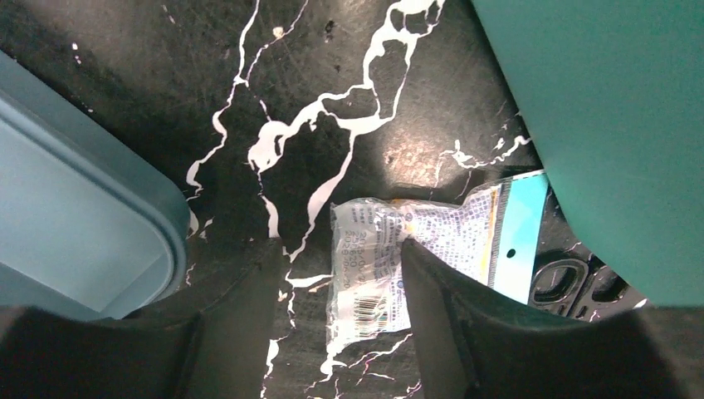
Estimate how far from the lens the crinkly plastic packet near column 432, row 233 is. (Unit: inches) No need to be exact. 6 inches.
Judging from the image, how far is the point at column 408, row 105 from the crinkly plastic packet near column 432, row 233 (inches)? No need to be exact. 2 inches.
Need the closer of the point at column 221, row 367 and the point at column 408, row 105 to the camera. The point at column 221, row 367.
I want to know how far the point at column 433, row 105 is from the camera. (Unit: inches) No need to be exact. 5 inches.
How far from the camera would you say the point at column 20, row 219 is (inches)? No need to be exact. 5 inches.
